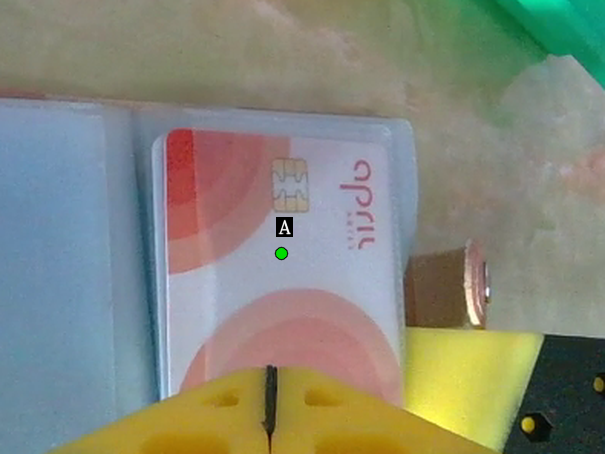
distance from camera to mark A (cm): 12
